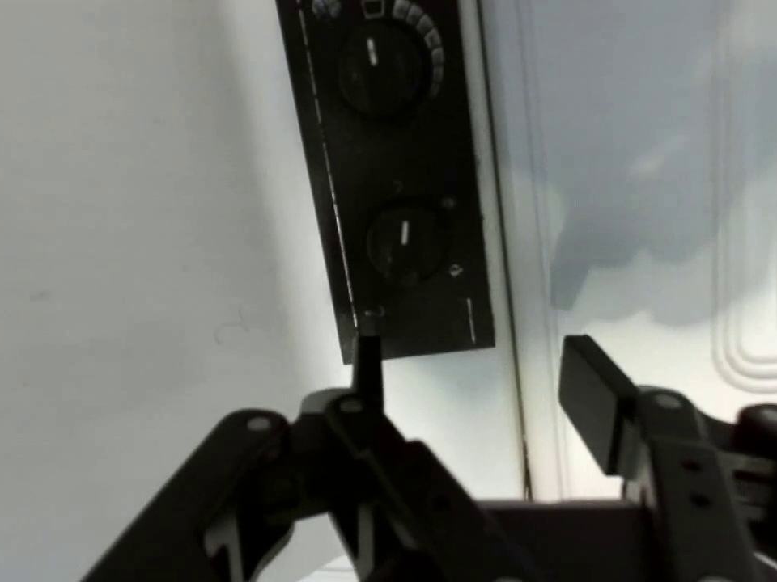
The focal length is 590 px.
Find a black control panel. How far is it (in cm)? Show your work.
Position in the image: (415, 153)
Edge pixels: (311, 182), (475, 164)
Size in the image = √((475 − 311)² + (182 − 164)²) = 165 px
True size ≈ 4.9 cm
Distance = focal length × true size ÷ size in the image = 590 × 4.9 ÷ 165 = 17.5 cm
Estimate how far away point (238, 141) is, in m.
0.169
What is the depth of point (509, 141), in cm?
17.9
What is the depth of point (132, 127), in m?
0.142
